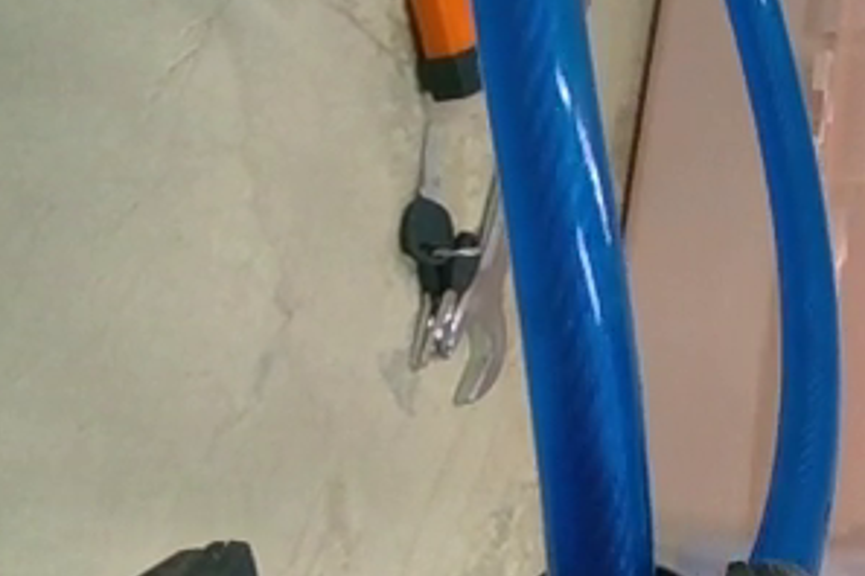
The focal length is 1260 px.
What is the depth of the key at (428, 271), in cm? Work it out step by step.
Real size: about 5.5 cm
Edge pixels: (428, 199), (428, 344)
Size in the image = 344 - 199 = 145 px
Depth = focal length * real size / size in the image = 1260 * 5.5 / 145 = 47.8 cm
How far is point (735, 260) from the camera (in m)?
0.608
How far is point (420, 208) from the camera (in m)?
0.460
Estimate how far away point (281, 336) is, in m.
0.395
